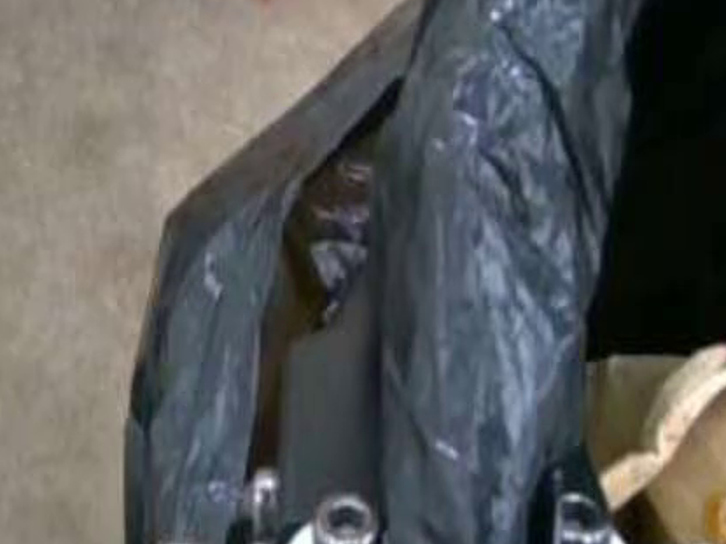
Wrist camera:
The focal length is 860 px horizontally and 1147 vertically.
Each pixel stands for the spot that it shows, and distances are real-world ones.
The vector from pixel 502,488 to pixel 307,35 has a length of one hundred centimetres.
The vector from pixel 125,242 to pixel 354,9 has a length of forty-four centimetres.
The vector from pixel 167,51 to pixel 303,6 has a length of twenty centimetres.
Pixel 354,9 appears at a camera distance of one hundred eleven centimetres.
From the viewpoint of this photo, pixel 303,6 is one hundred eight centimetres away.
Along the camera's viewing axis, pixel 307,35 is one hundred six centimetres out.
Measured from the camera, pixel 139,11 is ninety-eight centimetres away.
